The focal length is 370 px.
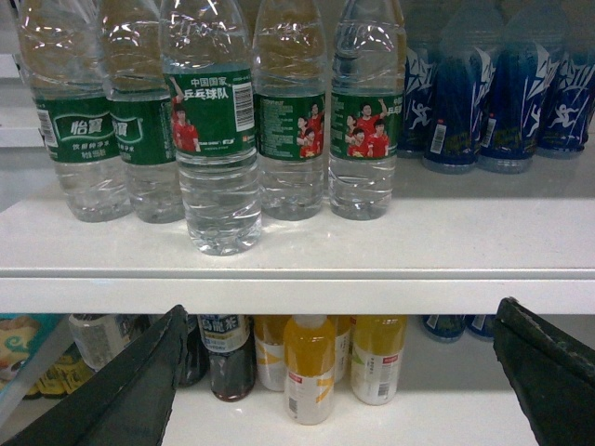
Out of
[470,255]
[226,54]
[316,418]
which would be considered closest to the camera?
[226,54]

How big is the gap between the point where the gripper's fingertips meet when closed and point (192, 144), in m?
0.197

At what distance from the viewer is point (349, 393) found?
533mm

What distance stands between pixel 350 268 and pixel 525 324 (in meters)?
0.206

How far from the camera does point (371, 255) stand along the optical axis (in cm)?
31.0

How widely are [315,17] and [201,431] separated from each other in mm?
496

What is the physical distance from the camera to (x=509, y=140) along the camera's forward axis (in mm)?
455

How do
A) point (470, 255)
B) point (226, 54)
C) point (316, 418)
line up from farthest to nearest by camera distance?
point (316, 418) → point (470, 255) → point (226, 54)

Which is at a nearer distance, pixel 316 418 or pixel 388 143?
pixel 388 143

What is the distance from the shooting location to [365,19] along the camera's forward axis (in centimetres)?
28.7

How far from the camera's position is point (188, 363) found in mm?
522

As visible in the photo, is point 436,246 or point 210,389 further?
point 210,389

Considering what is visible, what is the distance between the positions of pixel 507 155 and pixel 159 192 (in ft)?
1.344

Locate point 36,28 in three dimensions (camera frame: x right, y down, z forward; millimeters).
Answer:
(-208, -158, 284)

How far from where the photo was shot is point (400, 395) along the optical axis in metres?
0.533

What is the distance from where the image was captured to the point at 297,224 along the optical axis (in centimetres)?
35.7

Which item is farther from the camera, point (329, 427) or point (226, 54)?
point (329, 427)

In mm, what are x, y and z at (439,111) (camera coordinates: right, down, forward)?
(165, -150, 458)

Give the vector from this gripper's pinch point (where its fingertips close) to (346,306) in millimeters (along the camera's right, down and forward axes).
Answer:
(23, 35, 192)

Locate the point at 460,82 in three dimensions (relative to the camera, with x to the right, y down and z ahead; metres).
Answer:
(0.178, -0.174, 0.426)

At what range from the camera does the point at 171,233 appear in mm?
340

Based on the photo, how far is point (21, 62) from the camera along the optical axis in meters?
0.298

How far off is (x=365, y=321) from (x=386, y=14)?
1.085 feet

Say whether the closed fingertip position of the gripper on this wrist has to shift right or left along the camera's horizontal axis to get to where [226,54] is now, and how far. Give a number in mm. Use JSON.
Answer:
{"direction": "left", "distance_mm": 60}

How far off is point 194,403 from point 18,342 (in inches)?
9.86

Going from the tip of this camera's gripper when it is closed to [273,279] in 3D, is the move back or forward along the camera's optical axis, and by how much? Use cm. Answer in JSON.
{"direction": "forward", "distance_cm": 19.1}

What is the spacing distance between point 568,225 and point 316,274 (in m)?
0.255
